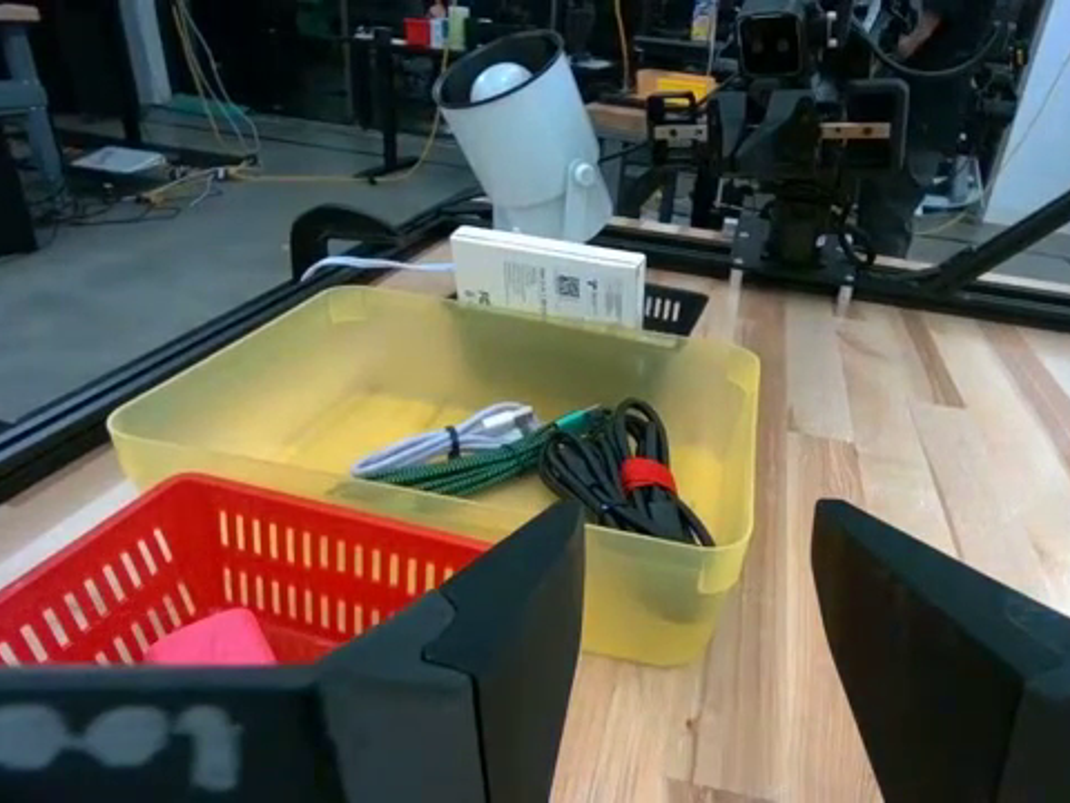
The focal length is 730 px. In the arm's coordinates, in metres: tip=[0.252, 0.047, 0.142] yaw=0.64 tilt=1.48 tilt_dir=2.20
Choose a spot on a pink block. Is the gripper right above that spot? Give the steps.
Pink block: at (217, 643)
Spot straight below the gripper: below the image
Error right in the image ≈ -0.134 m
Error up in the image ≈ 0.083 m
Image right, in the arm's axes = (cos(yaw), sin(yaw)) = (cos(0.64), sin(0.64)) = (0.802, 0.597)
Image up, in the arm's axes = (-sin(yaw), cos(yaw)) = (-0.597, 0.802)
Move = error right × image right + error up × image up = -0.134 × (0.802, 0.597) + 0.083 × (-0.597, 0.802) = (-0.157, -0.013) m
Goal = tip + move = (0.252, 0.047) + (-0.157, -0.013) = (0.095, 0.034) m
Distance to move = √((-0.157)² + (-0.013)²) = 0.158 m
Lined up (within 0.02 m)? 0.158 ≥ 0.02, so no
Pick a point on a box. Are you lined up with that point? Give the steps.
Box: at (380, 364)
Spot straight below the gripper: below the image
Error right in the image ≈ -0.162 m
Error up in the image ≈ 0.323 m
Image right, in the arm's axes = (cos(yaw), sin(yaw)) = (cos(0.64), sin(0.64)) = (0.802, 0.597)
Image up, in the arm's axes = (-sin(yaw), cos(yaw)) = (-0.597, 0.802)
Move = error right × image right + error up × image up = -0.162 × (0.802, 0.597) + 0.323 × (-0.597, 0.802) = (-0.323, 0.162) m
Goal = tip + move = (0.252, 0.047) + (-0.323, 0.162) = (-0.071, 0.209) m
Distance to move = √((-0.323)² + 0.162²) = 0.361 m
Lined up (within 0.02 m)? 0.361 ≥ 0.02, so no
